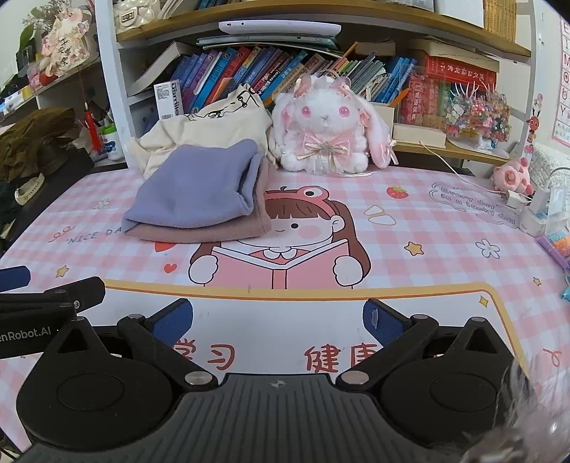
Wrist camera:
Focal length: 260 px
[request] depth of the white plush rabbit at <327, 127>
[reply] About 400 millimeters.
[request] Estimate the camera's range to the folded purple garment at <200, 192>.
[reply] About 344 millimeters.
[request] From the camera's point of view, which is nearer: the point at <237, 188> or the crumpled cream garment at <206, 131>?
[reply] The point at <237, 188>.
